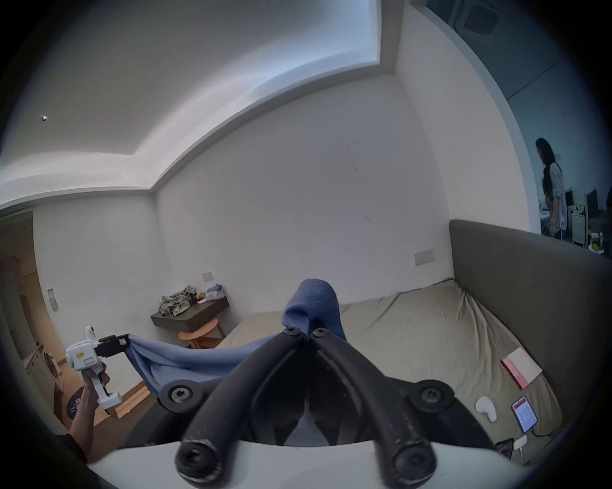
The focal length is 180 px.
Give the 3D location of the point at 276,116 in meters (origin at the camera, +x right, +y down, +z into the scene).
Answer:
(-0.269, -1.176, 1.375)

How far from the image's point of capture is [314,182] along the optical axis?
4.606 ft

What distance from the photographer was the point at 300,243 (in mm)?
1527

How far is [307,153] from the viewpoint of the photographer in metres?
1.372

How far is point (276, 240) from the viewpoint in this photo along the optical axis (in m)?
1.586

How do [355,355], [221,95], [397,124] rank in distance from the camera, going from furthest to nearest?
1. [221,95]
2. [397,124]
3. [355,355]

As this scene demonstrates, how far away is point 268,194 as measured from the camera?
1.527m

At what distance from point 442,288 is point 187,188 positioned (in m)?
2.766

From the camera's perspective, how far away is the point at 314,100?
126.2 centimetres

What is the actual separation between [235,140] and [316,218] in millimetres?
1143

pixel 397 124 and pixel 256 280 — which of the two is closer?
pixel 397 124

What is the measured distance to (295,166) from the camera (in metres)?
1.420

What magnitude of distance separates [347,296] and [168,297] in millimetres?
2032

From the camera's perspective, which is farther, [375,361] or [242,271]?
[242,271]

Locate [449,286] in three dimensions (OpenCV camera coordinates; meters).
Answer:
(1.160, 0.333, 1.146)

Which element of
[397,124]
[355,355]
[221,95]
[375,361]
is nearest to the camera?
[355,355]

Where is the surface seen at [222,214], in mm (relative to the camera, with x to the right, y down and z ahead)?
(-848, -313, 1701)

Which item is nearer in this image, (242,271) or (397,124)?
(397,124)

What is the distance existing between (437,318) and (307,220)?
1203 millimetres

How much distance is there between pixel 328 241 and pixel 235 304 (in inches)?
50.10

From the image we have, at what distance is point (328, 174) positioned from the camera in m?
1.364

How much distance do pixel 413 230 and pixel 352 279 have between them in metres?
0.644

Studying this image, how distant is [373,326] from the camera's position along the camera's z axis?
1083 millimetres
